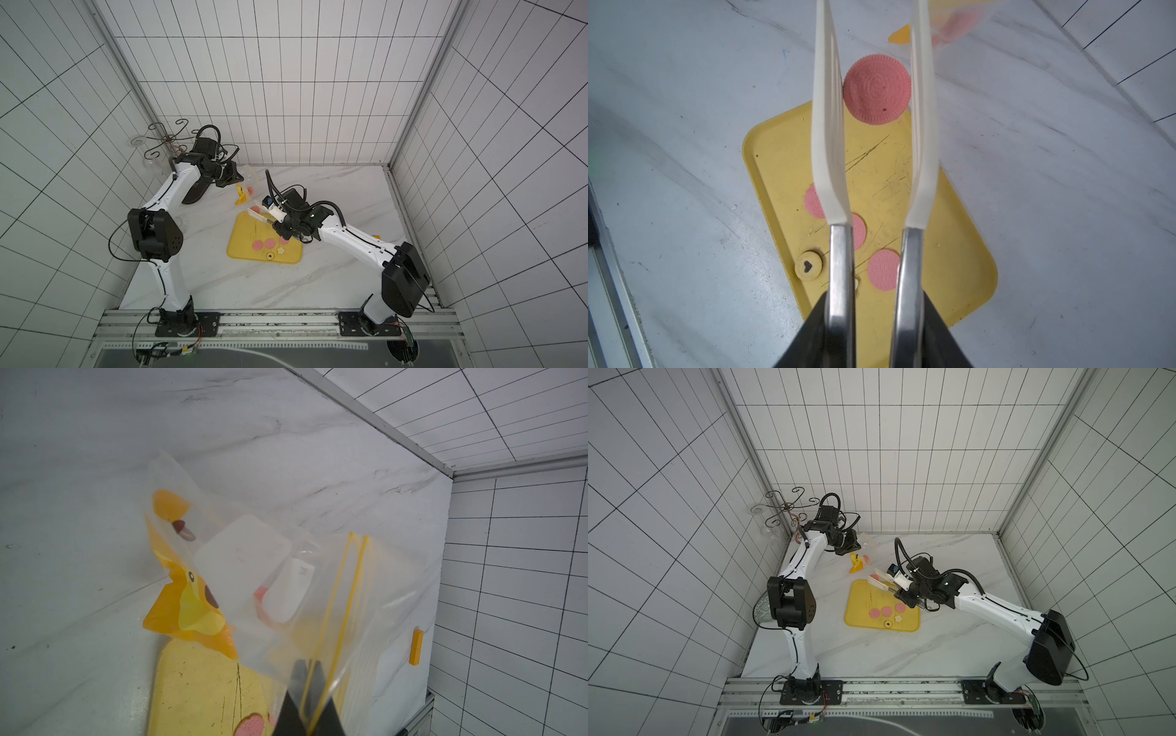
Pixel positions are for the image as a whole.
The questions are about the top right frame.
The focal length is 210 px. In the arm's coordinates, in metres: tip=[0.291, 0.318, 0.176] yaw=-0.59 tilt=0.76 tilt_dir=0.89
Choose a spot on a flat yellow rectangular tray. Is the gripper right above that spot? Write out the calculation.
Flat yellow rectangular tray: pixel (954, 254)
Spot straight below the gripper: (875, 301)
Error right in the picture ≈ 0.111 m
Error up in the picture ≈ 0.017 m
Picture right, in the arm's axes = (cos(yaw), sin(yaw)) = (cos(-0.59), sin(-0.59)) = (0.831, -0.556)
Picture up, in the arm's axes = (-sin(yaw), cos(yaw)) = (0.556, 0.831)
Move = error right × picture right + error up × picture up = 0.111 × (0.831, -0.556) + 0.017 × (0.556, 0.831) = (0.102, -0.048) m
Goal = tip + move = (0.291, 0.318) + (0.102, -0.048) = (0.393, 0.270) m
Distance to move = √(0.102² + (-0.048)²) = 0.113 m
Lined up (within 0.02 m)? 0.113 ≥ 0.02, so no
